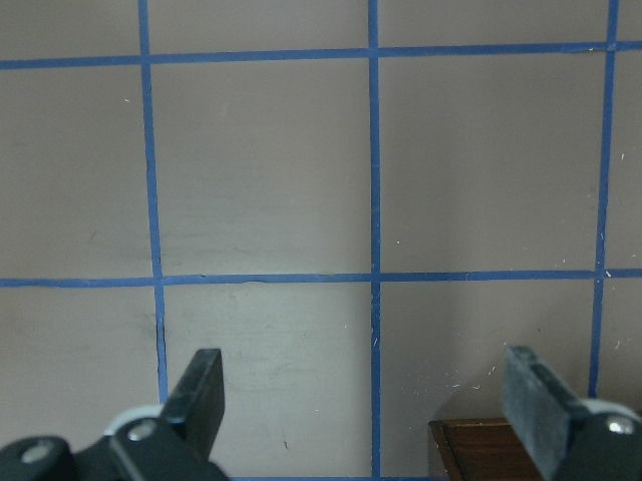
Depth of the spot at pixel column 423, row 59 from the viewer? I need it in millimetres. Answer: 482 mm
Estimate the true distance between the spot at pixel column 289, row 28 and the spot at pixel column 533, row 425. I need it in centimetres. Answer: 45.9 cm
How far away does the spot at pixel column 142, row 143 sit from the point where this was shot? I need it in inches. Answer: 19.6 in
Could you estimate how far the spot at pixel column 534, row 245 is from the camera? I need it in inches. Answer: 19.6 in
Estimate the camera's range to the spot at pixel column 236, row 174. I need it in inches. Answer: 19.7 in
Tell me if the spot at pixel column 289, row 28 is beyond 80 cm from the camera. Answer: no
